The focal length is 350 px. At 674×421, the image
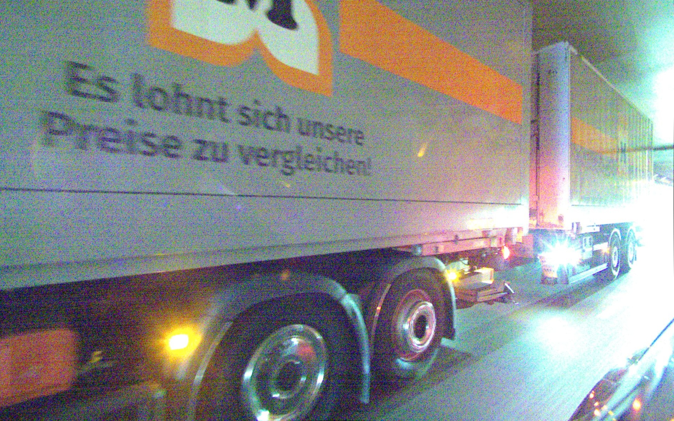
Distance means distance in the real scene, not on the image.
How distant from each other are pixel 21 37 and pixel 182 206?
774 millimetres

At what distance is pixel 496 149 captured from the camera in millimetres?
3675

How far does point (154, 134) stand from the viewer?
5.17ft

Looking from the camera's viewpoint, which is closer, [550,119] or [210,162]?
[210,162]

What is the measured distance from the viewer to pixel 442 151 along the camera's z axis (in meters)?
3.03

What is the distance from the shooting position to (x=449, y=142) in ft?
10.1

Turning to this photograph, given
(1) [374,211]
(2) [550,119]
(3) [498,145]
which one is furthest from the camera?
(2) [550,119]

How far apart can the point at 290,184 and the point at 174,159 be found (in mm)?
625

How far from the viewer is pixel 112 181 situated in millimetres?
1393

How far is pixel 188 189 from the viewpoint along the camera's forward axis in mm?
1519

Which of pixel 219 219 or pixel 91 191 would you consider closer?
pixel 91 191

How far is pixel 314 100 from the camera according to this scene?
1999 mm

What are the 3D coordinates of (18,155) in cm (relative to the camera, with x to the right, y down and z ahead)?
(-111, -17, 123)

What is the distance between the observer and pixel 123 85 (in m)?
1.52

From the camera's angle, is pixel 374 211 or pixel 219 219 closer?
pixel 219 219

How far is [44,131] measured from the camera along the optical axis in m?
1.27

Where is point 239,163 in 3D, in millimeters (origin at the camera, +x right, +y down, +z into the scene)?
(-523, -232, 1961)

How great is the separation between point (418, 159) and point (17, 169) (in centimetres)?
242

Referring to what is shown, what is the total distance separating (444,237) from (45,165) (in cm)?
281

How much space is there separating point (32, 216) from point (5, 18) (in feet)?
2.18

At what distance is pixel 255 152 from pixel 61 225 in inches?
40.3

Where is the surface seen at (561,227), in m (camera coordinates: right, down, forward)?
(3.56, 0.32, 5.41)

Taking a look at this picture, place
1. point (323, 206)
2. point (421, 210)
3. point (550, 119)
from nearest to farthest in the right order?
point (323, 206) → point (421, 210) → point (550, 119)
